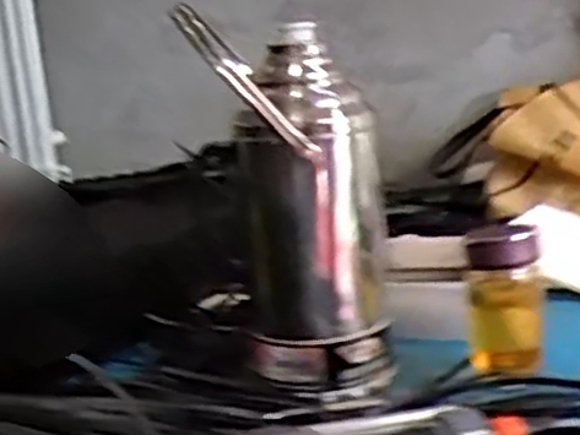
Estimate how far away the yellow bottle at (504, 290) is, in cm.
96.0
